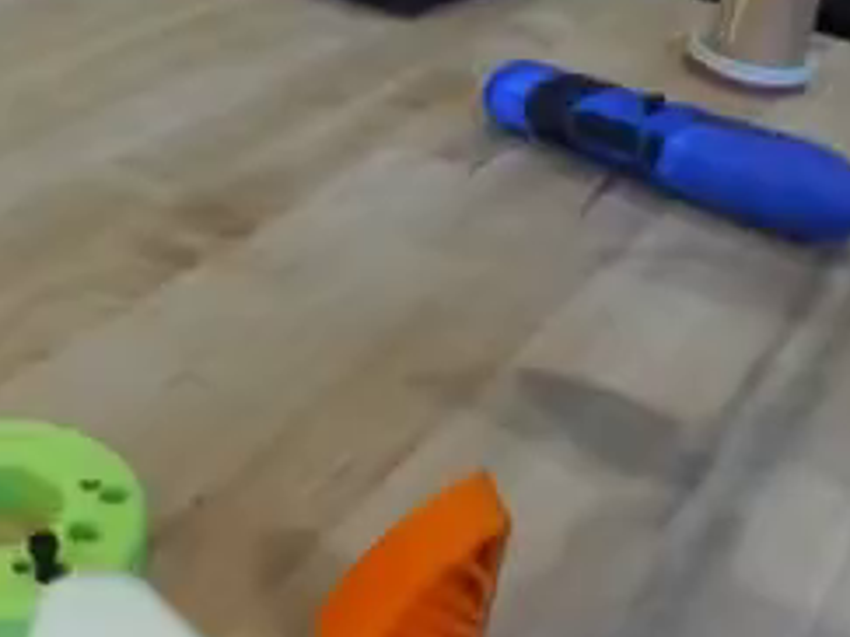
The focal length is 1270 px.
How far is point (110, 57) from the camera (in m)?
0.713
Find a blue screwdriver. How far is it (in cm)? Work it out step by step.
Pixel: (771, 180)
Endpoints: (678, 195), (705, 108)
Size in pixels = sqrt((705 - 678)^2 + (195 - 108)^2) = 91 px
Actual size: about 4.5 cm
Distance = focal length * actual size / size in pixels = 1270 * 4.5 / 91 = 62.8 cm
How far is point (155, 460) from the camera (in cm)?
44.0
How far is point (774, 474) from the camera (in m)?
0.476
